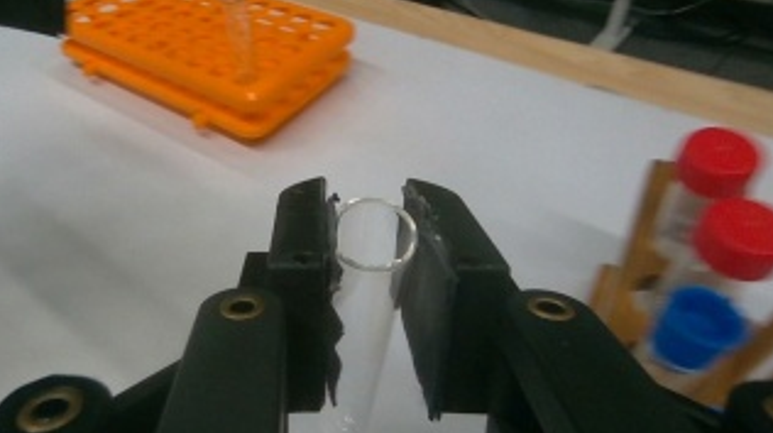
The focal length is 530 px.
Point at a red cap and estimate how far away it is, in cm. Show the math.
Location: (742, 238)
Endpoints: (719, 273), (764, 205)
Span in the image = sqrt((764 - 719)**2 + (273 - 205)**2) = 82 px
Real span ~ 2.1 cm
Depth = focal length * real span / span in the image = 530 * 2.1 / 82 = 13.6 cm
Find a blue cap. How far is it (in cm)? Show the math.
Location: (700, 326)
Endpoints: (682, 367), (718, 295)
Span in the image = sqrt((718 - 682)**2 + (367 - 295)**2) = 80 px
Real span ~ 1.9 cm
Depth = focal length * real span / span in the image = 530 * 1.9 / 80 = 12.6 cm
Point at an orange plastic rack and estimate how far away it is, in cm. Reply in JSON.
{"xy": [260, 59], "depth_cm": 37.5}
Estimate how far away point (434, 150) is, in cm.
36.4
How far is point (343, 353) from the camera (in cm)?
9.2
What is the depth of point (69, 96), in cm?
44.3
